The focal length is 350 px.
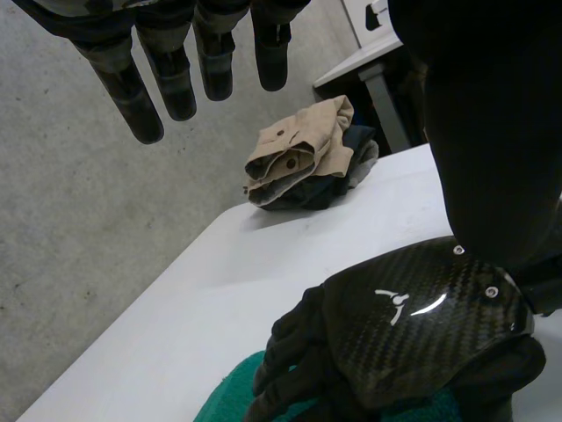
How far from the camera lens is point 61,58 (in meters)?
0.722

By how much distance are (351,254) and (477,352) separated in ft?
1.053

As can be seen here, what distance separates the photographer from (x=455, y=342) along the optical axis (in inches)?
6.32

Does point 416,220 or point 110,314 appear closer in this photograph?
point 416,220

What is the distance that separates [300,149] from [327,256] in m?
0.189

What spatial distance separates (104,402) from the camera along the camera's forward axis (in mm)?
453

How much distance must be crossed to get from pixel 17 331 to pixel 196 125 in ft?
2.151

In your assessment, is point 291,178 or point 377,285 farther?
point 291,178

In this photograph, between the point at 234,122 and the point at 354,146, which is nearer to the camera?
the point at 354,146

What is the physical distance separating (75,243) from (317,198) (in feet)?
1.564

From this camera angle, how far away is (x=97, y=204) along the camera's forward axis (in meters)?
0.718

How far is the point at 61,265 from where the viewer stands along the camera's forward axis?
63.9cm

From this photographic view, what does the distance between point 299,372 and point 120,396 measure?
0.365m

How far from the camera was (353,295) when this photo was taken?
20.0 centimetres

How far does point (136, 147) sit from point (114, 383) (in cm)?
53.9

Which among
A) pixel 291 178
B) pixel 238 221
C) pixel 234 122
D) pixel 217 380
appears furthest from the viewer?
pixel 234 122

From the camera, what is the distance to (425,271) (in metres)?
0.192

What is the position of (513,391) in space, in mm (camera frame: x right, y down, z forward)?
(110, 85, 163)

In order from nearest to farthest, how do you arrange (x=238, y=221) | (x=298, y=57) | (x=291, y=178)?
(x=291, y=178) < (x=238, y=221) < (x=298, y=57)

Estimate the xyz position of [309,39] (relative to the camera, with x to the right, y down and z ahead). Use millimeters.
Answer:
(146, -923, 1810)

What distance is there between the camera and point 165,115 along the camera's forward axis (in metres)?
0.912

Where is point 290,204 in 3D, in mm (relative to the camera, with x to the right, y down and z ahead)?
(16, -19, 687)

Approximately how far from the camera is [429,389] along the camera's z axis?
6.09 inches
